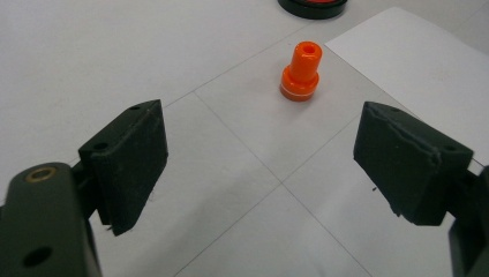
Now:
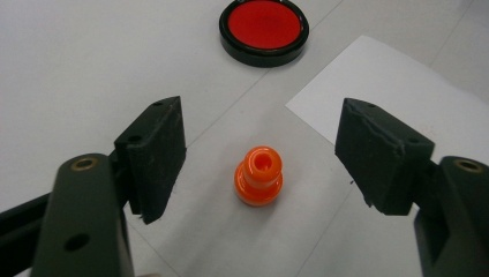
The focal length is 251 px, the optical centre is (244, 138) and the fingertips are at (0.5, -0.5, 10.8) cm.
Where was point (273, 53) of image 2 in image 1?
[318, 6]
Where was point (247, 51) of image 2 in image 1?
[297, 2]
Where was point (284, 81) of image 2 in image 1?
[325, 29]
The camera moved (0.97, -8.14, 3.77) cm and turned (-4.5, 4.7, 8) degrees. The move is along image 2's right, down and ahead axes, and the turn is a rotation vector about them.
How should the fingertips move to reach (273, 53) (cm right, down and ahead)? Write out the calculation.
Match in image 1: (318, 6)
Lens distortion: small
Without the rotation = (318, 6) rotated by (4.5, -4.7, -8) degrees = (278, -26)
Disparity in y = -26 - 53 = -79 px
Pixels from centre = -26 - 138 = -164 px
Depth = (focal length * move down - pixels from centre * move ahead) / disparity = (251 * (-8.14) - (-164) * 3.77) / (-79) = (-2043.14 - (-618.28)) / (-79) = -1424.86 / (-79) = 18.0 cm
Right of the camera = (x - centre x) * depth / focal length = (273 - 244) * 18.0 / 251 = 2.1 cm
Down from the camera = (y - centre y) * depth / focal length = (53 - 138) * 18.0 / 251 = -6.1 cm
Offset = (right, down, depth) - fingertips = (2.1, -6.1, 18.0) - (0.5, -0.5, 10.8) = (1.6, -5.6, 7.2) cm
Is that point where the fingertips would close? no
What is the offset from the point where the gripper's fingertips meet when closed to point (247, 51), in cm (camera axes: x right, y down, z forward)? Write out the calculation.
Match in image 1: (297, 2)
Lens distortion: small
Without the rotation = (297, 2) rotated by (4.5, -4.7, -8) degrees = (256, -28)
Disparity in y = -28 - 51 = -79 px
Pixels from centre = -28 - 138 = -166 px
Depth = (focal length * move down - pixels from centre * move ahead) / disparity = (251 * (-8.14) - (-166) * 3.77) / (-79) = (-2043.14 - (-625.82)) / (-79) = -1417.32 / (-79) = 17.9 cm
Right of the camera = (x - centre x) * depth / focal length = (247 - 244) * 17.9 / 251 = 0.2 cm
Down from the camera = (y - centre y) * depth / focal length = (51 - 138) * 17.9 / 251 = -6.2 cm
Offset = (right, down, depth) - fingertips = (0.2, -6.2, 17.9) - (0.5, -0.5, 10.8) = (-0.3, -5.7, 7.1) cm
Is that point where the fingertips would close? no
